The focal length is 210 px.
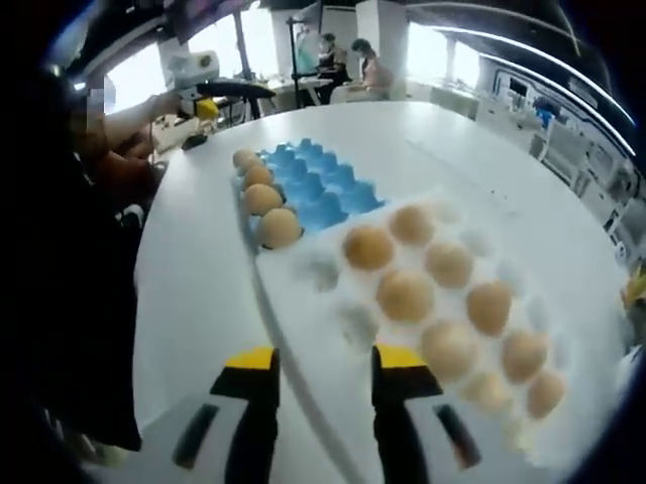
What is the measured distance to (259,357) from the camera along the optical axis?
9.1 centimetres

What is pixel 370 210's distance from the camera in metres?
0.225

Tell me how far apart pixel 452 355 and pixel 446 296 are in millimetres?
48

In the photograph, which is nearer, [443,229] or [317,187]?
[443,229]

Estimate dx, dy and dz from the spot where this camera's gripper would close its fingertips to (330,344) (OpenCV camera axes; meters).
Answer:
(-0.008, 0.008, 0.003)

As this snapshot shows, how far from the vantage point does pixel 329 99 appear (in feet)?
6.260

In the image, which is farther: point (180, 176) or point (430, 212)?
point (180, 176)

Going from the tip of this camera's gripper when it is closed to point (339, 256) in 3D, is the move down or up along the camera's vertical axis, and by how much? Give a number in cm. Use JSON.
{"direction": "up", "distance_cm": 4.9}

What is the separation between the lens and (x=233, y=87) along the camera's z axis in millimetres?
236

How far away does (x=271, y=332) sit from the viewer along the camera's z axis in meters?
0.160

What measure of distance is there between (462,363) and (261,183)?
262 mm

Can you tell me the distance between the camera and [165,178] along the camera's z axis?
0.402 m

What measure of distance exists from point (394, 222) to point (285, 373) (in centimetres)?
16.1

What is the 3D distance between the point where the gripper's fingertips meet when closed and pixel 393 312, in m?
0.038

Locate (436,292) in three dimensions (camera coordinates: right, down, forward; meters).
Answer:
(0.085, 0.034, 0.145)

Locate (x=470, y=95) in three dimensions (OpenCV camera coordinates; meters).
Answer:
(1.990, -2.111, 1.806)

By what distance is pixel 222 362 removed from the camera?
0.141 m

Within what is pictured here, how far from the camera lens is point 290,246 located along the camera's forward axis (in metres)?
0.184

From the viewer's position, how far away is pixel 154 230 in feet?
0.868

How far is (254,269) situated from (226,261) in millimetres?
38

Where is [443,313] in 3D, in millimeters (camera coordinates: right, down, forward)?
(86, 47, 134)

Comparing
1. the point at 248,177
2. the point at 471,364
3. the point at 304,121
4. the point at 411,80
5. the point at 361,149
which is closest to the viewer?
the point at 471,364

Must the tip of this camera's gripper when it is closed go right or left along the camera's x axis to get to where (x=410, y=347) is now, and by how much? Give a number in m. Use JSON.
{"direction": "right", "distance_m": 0.045}

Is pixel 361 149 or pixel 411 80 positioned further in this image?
pixel 411 80

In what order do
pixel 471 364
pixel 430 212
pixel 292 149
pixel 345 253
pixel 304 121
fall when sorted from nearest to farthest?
pixel 471 364 → pixel 345 253 → pixel 430 212 → pixel 292 149 → pixel 304 121

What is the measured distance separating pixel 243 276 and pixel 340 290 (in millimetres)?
101

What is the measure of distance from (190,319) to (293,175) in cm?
21.3
